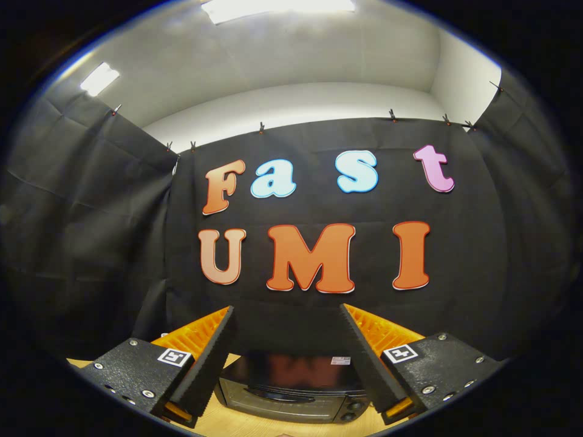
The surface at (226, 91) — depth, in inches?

82.7

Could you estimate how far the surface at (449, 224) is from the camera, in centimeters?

60.6

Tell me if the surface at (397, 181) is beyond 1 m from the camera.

no

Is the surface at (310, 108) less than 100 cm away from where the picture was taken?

no

